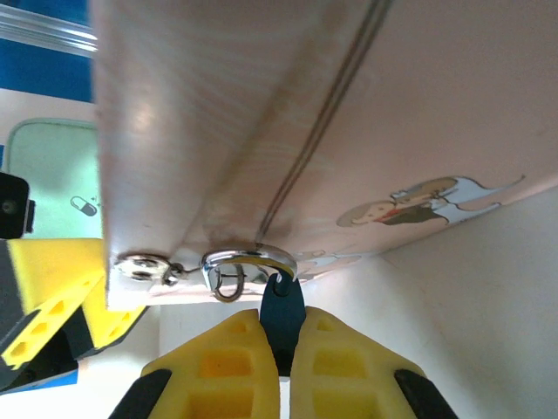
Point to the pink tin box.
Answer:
[365,105]

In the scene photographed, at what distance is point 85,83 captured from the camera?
0.689 metres

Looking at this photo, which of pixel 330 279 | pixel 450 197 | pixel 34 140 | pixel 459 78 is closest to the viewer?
pixel 459 78

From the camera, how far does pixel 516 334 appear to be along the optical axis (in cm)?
7.6

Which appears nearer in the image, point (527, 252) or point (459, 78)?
point (459, 78)

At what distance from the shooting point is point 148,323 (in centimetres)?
65.1

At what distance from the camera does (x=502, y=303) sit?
0.079 metres

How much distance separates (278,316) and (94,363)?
658 mm

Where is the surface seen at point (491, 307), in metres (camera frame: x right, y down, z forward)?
(0.051, 0.024, 0.081)

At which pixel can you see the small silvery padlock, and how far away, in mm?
[248, 258], 83 mm

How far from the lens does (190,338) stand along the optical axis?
389 mm

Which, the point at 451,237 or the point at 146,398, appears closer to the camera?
the point at 146,398

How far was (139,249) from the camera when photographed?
80 millimetres

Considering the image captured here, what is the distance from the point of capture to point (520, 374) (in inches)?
2.93

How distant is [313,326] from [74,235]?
0.533 metres

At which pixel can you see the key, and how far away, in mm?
(282,299), 89 mm

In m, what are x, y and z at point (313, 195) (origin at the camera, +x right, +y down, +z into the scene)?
(0.006, -0.002, 0.060)

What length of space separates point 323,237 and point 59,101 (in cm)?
75.5

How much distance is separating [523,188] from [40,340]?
18.7 cm

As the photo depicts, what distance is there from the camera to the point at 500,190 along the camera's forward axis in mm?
71
